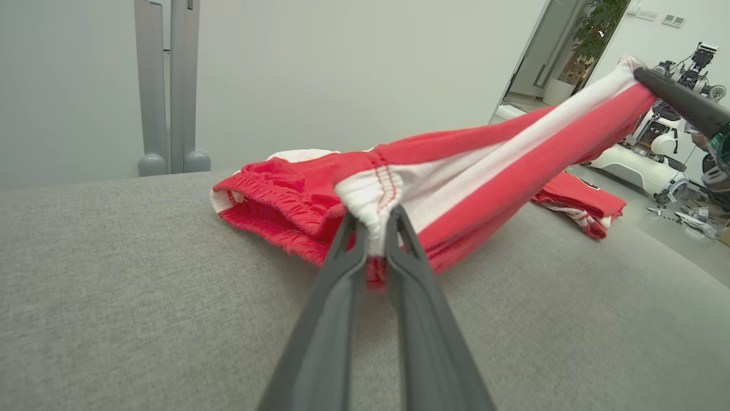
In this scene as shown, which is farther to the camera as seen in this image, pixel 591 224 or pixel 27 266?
pixel 591 224

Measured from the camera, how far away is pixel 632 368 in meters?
0.22

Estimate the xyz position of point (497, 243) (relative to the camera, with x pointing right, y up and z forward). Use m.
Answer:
(0.127, -0.036, 0.302)

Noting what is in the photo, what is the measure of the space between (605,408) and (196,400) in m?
0.23

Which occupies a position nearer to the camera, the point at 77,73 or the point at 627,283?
the point at 627,283

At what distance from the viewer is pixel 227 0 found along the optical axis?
45.4cm

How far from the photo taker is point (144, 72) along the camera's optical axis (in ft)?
1.46

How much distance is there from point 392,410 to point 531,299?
0.15 meters

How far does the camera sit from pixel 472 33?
31.74 inches

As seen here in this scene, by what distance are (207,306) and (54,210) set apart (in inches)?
5.35

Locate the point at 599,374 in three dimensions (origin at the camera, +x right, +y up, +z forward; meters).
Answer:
(0.156, -0.112, 0.204)

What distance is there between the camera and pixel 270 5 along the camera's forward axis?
49.2 cm

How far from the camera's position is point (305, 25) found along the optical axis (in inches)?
21.40

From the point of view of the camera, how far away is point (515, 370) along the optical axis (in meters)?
0.19

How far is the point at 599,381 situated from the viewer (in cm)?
20.0

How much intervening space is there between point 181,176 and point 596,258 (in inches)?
16.88

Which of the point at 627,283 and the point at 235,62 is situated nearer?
the point at 627,283

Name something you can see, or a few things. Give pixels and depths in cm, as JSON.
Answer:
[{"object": "pale wall", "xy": [340, 53], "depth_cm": 61.8}]
